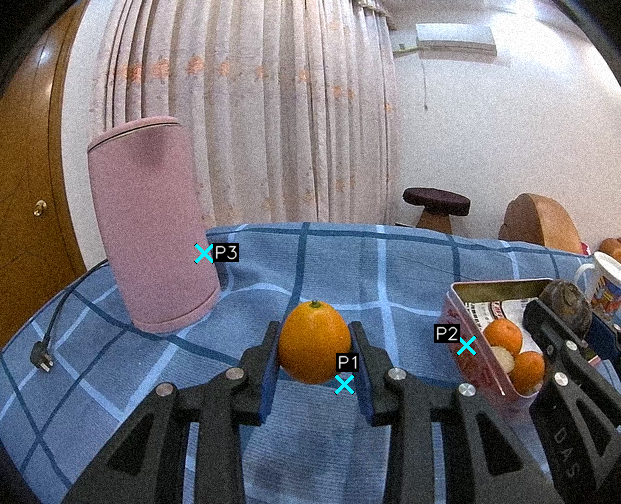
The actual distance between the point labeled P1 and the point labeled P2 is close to 0.112 metres.
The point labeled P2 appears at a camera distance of 0.169 metres.
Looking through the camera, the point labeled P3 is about 0.265 metres away.
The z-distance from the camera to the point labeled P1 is 0.178 metres.
